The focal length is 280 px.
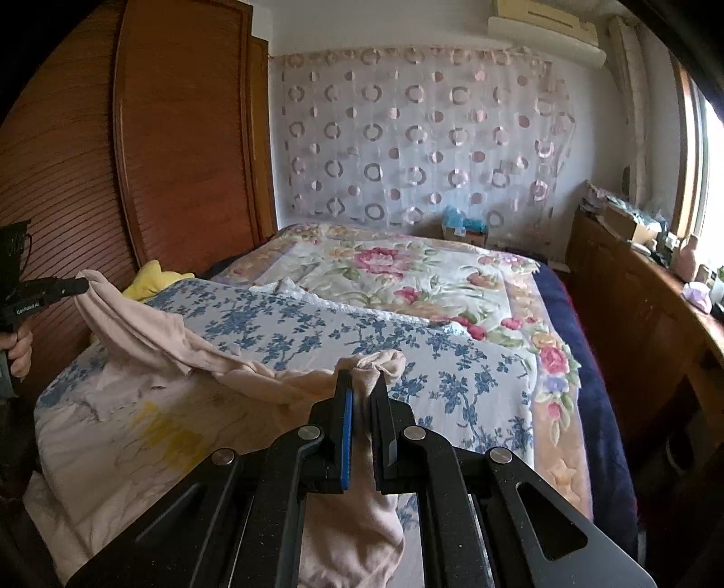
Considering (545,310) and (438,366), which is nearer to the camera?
(438,366)

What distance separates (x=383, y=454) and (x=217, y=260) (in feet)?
4.249

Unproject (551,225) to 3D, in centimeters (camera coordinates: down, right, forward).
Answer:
(-63.4, 139.3, 167.1)

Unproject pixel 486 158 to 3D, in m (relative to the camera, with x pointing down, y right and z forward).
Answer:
(-1.055, 0.875, 1.628)

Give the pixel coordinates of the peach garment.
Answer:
[149,329]

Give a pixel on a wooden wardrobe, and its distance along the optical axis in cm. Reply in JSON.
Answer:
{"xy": [173, 135], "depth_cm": 73.4}

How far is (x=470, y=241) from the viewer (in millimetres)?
1705

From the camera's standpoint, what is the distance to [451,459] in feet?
0.209

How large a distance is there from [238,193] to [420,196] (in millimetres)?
1272

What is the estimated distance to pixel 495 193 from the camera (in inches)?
68.11

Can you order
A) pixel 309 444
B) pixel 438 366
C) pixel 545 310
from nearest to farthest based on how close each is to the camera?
pixel 309 444, pixel 438 366, pixel 545 310

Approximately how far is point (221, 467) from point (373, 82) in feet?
7.317

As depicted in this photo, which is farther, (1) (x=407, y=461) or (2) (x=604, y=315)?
(2) (x=604, y=315)

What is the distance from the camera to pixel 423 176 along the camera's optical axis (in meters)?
1.836

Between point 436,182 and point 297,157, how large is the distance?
1.088 m

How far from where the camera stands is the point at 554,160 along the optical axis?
4.713ft

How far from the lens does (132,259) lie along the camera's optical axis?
71.3 cm

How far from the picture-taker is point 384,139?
1.768 m

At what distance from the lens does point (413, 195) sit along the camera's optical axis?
6.323ft
